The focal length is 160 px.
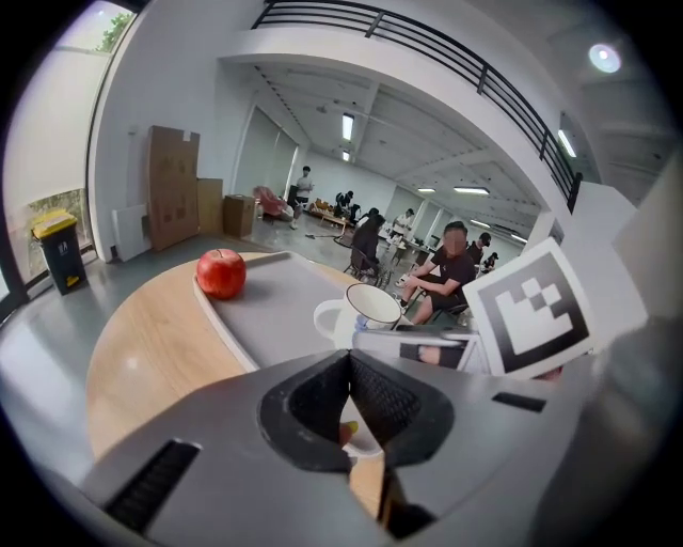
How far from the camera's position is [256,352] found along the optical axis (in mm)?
185

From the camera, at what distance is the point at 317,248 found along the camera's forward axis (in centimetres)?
346.8

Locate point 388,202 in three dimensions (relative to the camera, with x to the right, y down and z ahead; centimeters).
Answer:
(159.3, -245.1, 519.7)

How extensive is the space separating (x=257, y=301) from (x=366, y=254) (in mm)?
1867

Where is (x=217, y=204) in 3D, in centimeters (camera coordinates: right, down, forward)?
(-213.1, -116.7, 220.6)

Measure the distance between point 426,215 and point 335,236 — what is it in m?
3.284

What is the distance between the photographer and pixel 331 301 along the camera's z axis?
201mm

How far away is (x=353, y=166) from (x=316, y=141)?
168.1 cm

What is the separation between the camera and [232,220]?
2.511 meters

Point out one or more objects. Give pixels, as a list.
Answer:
- cup (363, 310)

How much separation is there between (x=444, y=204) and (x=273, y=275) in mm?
6434

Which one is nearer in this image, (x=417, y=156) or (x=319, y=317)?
(x=319, y=317)

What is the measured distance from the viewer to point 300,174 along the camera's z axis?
5169 millimetres

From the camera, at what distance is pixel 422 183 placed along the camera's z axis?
4.819m

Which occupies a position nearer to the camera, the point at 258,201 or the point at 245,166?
the point at 245,166

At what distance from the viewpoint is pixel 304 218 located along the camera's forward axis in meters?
5.400

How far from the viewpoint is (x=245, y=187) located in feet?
10.231

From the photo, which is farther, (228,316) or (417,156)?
(417,156)
